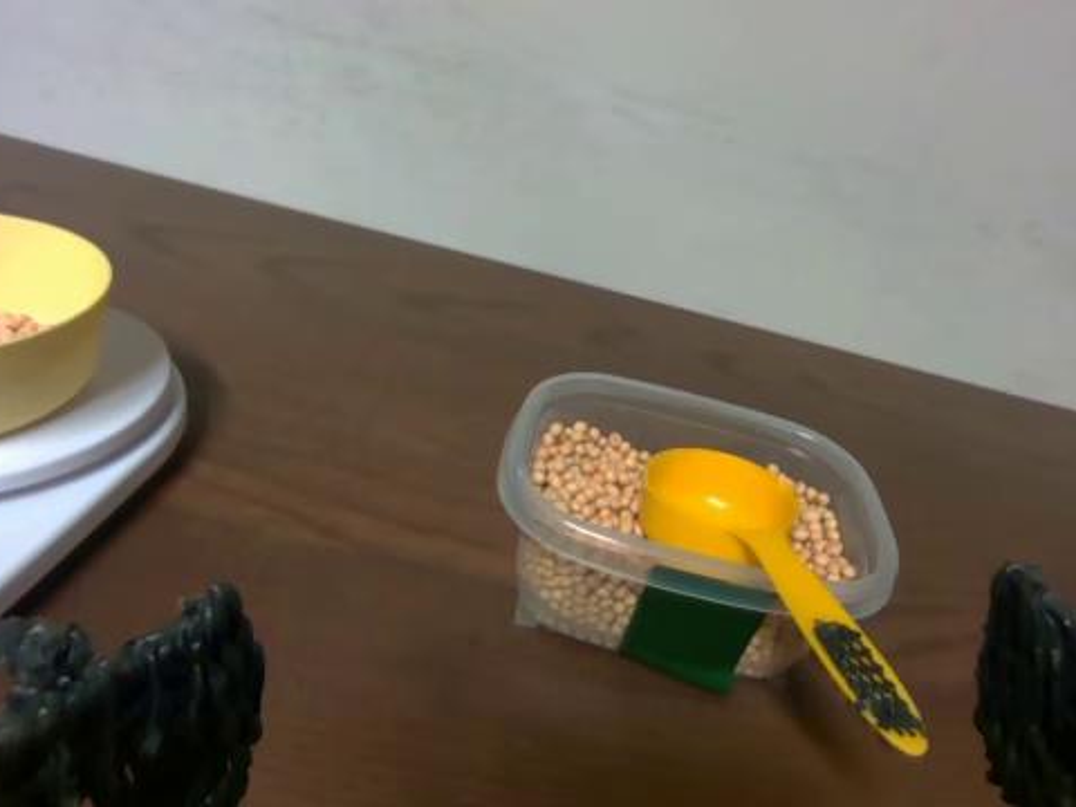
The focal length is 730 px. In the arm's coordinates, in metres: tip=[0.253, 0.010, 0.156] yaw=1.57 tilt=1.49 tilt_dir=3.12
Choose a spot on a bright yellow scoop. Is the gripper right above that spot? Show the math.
Bright yellow scoop: pixel (736, 514)
Going straight down, the gripper lands: below the picture
Gap right in the picture: about 0.073 m
Gap up in the picture: about 0.165 m
Picture right, in the arm's axes = (cos(yaw), sin(yaw)) = (cos(1.57), sin(1.57)) = (0.001, 1.000)
Picture up, in the arm's axes = (-sin(yaw), cos(yaw)) = (-1.000, 0.001)
Move = gap right * picture right + gap up * picture up = 0.073 * (0.001, 1.000) + 0.165 * (-1.000, 0.001) = (-0.165, 0.073) m
Goal = tip + move = (0.253, 0.010) + (-0.165, 0.073) = (0.088, 0.083) m
Length of the move = sqrt((-0.165)^2 + 0.073^2) = 0.180 m
Lined up (within 0.02 m)? 0.180 >= 0.02, so no
